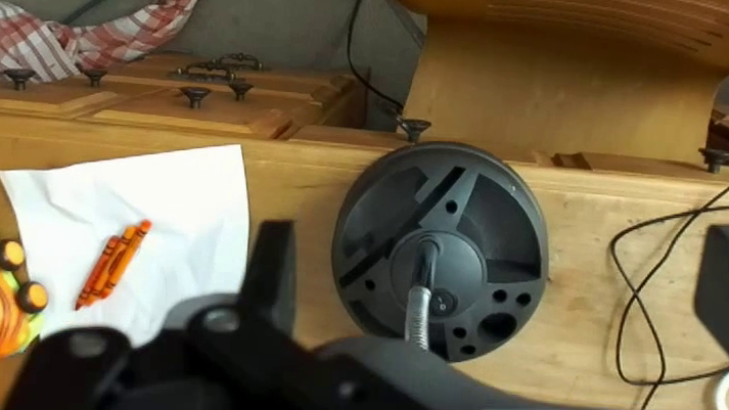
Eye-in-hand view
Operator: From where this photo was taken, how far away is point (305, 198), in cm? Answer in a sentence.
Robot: Measured from the camera, point (305, 198) is 63 centimetres away.
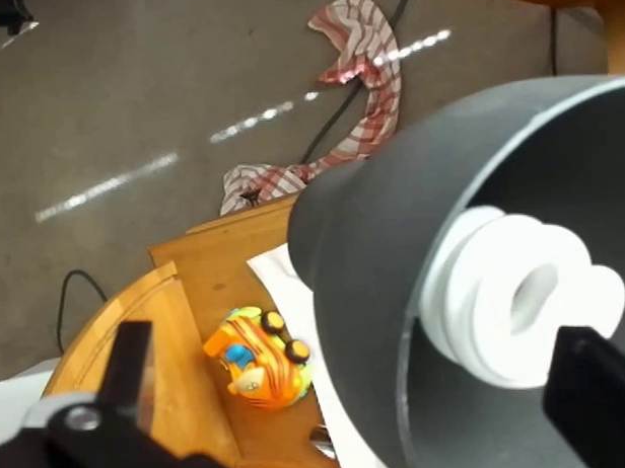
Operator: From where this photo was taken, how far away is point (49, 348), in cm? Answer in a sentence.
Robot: Measured from the camera, point (49, 348) is 233 centimetres away.
